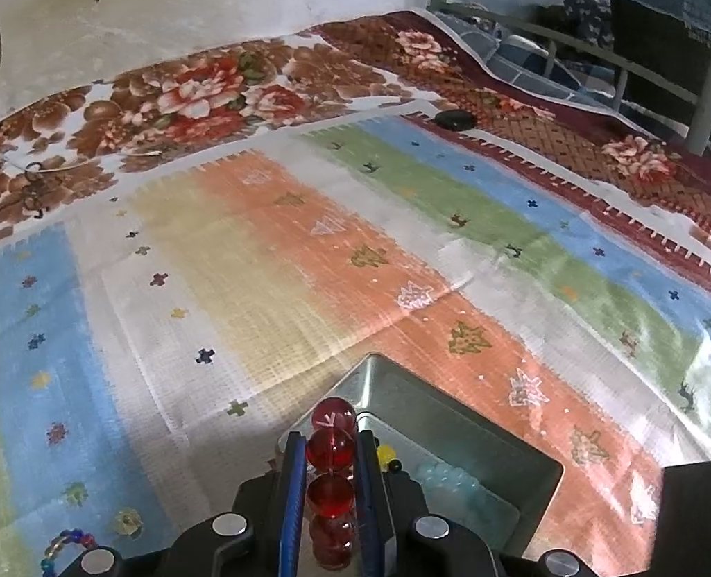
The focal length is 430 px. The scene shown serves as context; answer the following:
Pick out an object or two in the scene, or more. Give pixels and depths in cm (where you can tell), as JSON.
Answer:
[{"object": "red bead bracelet", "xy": [332, 496]}, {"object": "multicoloured bracelet", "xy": [69, 551]}, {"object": "metal tin", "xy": [467, 433], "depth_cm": 24.1}]

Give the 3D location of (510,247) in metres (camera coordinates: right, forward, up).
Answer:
(0.178, 0.466, 0.050)

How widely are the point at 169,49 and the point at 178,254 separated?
0.698m

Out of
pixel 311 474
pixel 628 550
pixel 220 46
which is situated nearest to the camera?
pixel 311 474

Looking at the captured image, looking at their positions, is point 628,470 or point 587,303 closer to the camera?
point 628,470

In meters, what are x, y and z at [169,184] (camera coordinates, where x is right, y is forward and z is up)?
(-0.255, 0.544, 0.151)

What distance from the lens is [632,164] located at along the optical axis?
2.132 feet

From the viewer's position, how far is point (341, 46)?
0.904m

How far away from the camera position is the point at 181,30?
80.2 cm

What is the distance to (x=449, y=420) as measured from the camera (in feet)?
0.810

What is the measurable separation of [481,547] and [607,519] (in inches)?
10.12

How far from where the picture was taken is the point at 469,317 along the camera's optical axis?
38.0 centimetres

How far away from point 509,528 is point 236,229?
397 mm

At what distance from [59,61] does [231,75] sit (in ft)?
1.330

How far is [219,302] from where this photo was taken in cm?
37.7

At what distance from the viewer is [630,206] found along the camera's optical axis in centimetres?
56.5

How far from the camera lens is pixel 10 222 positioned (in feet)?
1.590

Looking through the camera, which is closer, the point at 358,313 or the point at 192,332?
the point at 192,332
